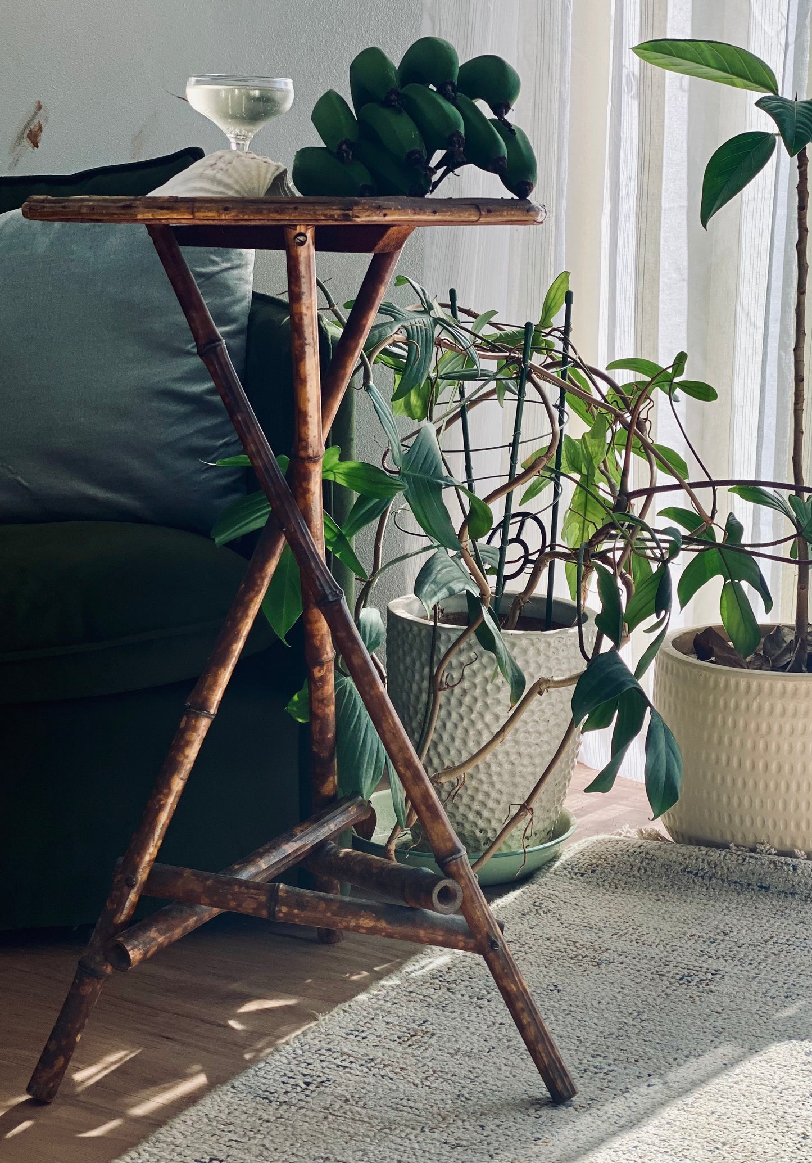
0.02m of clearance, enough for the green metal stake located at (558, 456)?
Yep
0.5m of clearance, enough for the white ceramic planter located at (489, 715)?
Yep
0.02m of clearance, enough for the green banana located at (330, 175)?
Nope
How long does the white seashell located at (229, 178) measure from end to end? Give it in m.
Around 0.12m
